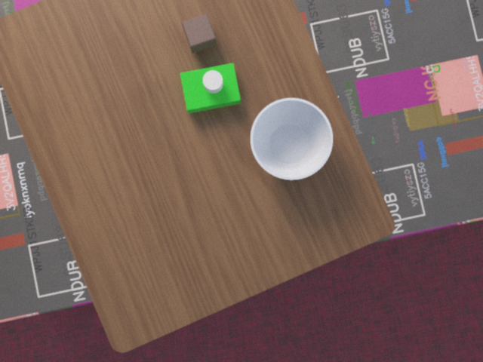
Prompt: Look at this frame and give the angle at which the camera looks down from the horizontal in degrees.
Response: 85

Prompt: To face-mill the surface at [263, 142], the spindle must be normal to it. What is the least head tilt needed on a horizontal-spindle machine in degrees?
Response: 30

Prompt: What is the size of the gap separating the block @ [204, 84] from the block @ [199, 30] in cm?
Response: 2.9

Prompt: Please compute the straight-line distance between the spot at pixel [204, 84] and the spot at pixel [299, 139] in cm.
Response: 15.1

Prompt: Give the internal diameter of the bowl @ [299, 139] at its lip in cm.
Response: 10.1

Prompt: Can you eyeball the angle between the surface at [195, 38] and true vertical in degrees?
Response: 90

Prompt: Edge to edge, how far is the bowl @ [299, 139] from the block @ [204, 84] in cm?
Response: 4.2

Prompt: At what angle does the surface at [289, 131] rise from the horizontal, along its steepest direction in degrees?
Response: 0

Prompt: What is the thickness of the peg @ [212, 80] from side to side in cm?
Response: 2.6

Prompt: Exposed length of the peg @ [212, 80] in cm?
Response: 2.3

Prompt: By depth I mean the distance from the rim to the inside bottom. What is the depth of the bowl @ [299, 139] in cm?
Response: 5.3

